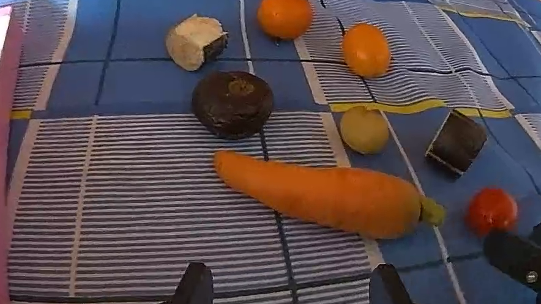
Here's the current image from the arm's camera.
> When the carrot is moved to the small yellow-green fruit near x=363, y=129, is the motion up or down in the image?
up
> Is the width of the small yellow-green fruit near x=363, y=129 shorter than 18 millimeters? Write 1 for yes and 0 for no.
0
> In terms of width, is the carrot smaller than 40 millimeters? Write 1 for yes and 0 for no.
1
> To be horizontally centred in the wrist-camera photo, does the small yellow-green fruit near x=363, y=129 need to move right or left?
left
